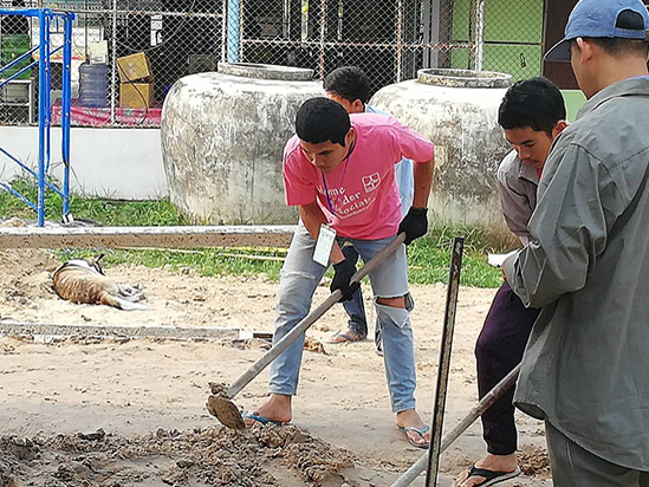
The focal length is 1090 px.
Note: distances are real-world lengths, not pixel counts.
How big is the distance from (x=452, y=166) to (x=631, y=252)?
24.8 feet

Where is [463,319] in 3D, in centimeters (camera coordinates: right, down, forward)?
(100, 55, 781)

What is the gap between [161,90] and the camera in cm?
1495

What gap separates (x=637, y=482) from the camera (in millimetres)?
2842

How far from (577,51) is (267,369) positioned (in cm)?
385

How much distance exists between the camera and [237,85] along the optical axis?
10.7 meters

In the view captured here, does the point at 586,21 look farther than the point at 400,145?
No

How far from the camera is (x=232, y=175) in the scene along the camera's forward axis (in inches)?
416

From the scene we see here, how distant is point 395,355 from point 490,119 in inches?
217

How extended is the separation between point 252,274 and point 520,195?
5.21 meters

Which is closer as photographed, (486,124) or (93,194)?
(486,124)

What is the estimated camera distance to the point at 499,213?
33.5 ft

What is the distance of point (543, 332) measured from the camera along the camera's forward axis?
290 cm

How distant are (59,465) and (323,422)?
142 centimetres

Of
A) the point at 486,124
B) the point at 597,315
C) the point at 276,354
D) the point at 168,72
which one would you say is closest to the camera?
the point at 597,315

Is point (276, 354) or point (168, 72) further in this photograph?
point (168, 72)

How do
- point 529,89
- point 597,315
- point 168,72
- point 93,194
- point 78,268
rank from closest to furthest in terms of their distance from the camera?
point 597,315 → point 529,89 → point 78,268 → point 93,194 → point 168,72

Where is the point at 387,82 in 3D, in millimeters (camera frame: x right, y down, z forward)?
(778, -2005, 13562)

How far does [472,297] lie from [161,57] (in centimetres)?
799

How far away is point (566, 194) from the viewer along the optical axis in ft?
8.67

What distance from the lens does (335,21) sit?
14216mm

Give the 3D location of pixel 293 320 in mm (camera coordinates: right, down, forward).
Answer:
(-140, 354, 4964)

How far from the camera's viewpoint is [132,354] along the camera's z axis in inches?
253
